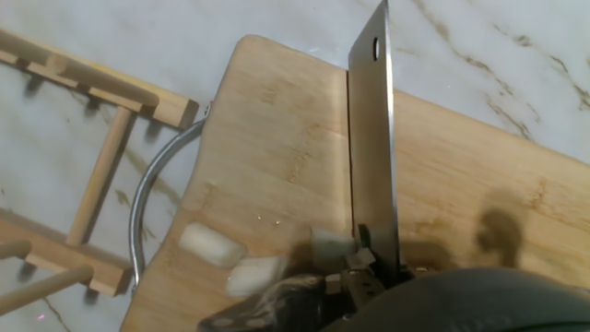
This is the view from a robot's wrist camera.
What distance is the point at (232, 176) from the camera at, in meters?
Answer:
0.259 meters.
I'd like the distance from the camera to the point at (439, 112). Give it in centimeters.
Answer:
25.4 centimeters.
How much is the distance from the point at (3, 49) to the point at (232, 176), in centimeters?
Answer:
13.0 centimeters.
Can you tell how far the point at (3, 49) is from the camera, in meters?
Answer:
0.187 meters.
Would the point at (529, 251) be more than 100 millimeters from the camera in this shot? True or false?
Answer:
True.
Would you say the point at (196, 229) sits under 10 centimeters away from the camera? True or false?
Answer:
False.
